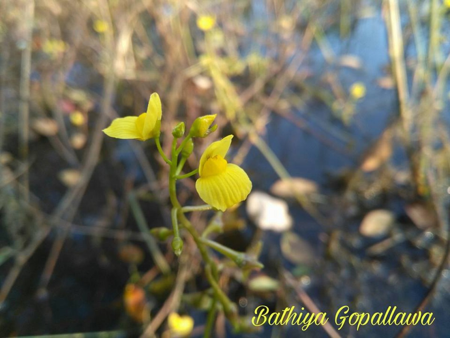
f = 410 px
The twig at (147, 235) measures 0.003 m across.
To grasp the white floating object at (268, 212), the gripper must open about 0.015 m.
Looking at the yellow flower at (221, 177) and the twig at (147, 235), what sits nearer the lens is the yellow flower.
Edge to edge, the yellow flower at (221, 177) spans 0.014 m.
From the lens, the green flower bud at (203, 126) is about 0.089 m away.
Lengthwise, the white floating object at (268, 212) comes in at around 0.022 m.
